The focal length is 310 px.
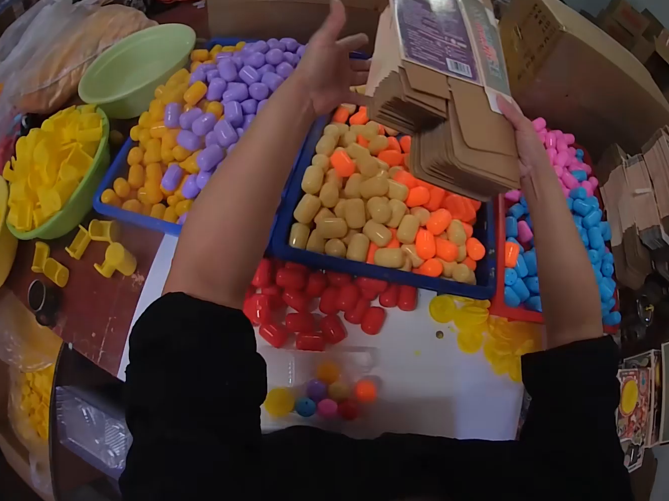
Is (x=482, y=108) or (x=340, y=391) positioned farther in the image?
(x=340, y=391)

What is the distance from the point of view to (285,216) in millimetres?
474

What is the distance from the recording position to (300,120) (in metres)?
0.28

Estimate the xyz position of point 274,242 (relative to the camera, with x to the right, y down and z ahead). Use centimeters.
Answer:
(-9.1, -1.1, 46.3)

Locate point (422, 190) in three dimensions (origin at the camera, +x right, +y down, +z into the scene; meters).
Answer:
(0.150, -0.102, 0.504)

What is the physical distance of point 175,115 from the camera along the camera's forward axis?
1.521 feet

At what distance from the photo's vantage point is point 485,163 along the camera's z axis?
299mm

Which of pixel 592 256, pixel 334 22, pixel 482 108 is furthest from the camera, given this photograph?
pixel 592 256

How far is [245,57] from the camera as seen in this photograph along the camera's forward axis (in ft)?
1.67

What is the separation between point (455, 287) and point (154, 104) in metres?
0.67

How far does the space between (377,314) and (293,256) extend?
6.37 inches

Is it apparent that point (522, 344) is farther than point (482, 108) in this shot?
Yes

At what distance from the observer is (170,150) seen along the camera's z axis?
49.3cm

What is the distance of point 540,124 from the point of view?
0.62 meters

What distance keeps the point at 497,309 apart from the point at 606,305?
0.27 m

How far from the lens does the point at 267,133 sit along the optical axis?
0.865ft

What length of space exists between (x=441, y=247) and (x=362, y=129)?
30.6 centimetres

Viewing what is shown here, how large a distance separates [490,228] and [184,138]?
1.870 feet

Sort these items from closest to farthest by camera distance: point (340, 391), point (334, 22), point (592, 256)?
point (334, 22), point (340, 391), point (592, 256)

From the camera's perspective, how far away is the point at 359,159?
20.67 inches

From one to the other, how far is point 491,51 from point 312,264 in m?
0.41

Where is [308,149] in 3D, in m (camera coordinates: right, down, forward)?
(-0.049, -0.181, 0.531)

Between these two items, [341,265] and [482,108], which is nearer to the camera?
[482,108]
